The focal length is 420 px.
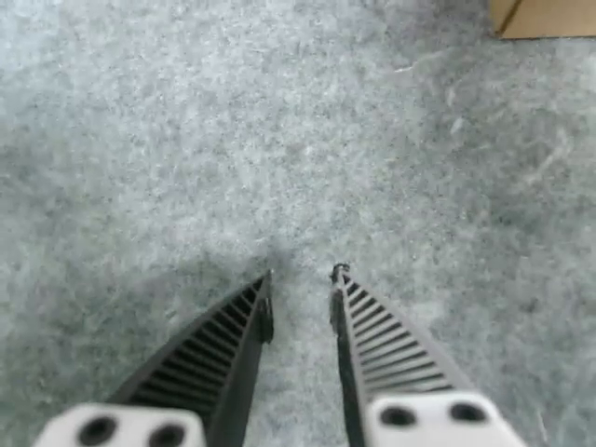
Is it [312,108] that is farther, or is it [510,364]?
[312,108]

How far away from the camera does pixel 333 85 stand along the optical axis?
18.0 centimetres

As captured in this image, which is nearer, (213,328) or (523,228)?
(213,328)

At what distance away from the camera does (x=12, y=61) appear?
0.187 metres

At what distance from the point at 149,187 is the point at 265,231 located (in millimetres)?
49

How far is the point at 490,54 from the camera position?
0.604 feet

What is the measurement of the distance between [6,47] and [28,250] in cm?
10.2

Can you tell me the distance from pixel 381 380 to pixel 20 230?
14.5cm

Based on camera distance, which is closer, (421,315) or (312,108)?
(421,315)

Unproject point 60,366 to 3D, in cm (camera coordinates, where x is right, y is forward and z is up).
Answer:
(-8.1, 14.4, -4.9)

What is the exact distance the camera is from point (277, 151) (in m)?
0.169

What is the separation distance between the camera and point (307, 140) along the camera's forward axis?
0.171 m

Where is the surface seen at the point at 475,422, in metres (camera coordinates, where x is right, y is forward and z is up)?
(0.031, 0.073, -0.035)

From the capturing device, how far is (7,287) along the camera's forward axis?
152 mm

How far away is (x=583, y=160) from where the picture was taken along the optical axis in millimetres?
165

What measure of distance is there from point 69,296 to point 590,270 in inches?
7.33

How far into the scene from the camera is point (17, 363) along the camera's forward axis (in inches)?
5.67
